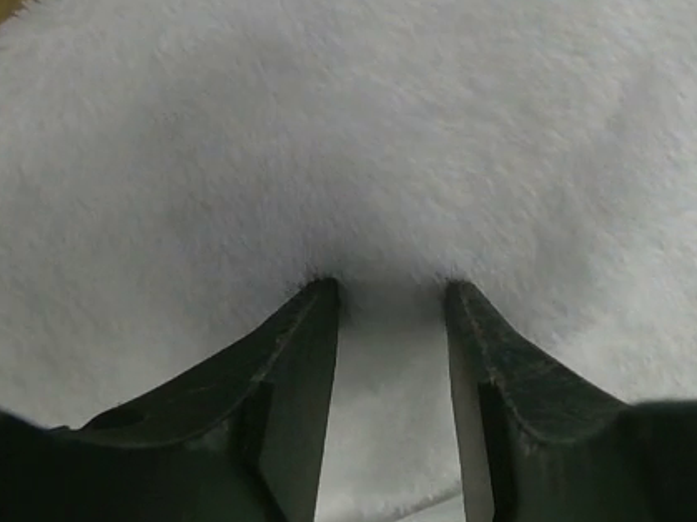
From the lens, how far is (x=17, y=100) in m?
0.12

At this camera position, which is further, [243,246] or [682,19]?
[243,246]

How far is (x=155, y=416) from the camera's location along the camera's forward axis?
7.8cm

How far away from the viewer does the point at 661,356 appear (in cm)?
15.2

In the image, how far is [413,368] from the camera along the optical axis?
0.16 meters

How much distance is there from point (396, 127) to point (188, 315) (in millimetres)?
60

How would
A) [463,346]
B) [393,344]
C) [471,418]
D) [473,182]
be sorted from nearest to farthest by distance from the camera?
[471,418] < [463,346] < [473,182] < [393,344]

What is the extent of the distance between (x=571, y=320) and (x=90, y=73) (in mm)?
111

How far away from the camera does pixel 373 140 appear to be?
127 millimetres

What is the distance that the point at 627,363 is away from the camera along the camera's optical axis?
0.15m

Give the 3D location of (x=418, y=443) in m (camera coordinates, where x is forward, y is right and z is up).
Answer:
(0.167, 0.018, -0.046)

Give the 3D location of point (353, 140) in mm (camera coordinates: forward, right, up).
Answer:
(127, 1, 24)

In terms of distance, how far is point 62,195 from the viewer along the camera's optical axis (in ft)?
0.42

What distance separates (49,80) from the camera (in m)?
0.12

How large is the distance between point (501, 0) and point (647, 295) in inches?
2.93

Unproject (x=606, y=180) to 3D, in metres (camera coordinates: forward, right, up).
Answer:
(0.129, 0.053, 0.017)

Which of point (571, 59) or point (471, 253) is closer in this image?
point (571, 59)

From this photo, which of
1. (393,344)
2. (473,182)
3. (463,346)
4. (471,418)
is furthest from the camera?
(393,344)

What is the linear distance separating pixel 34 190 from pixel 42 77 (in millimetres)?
22

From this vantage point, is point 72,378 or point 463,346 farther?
point 72,378

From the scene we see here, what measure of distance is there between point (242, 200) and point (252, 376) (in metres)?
0.05

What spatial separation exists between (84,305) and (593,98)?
11.1 cm

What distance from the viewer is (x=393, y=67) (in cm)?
12.0
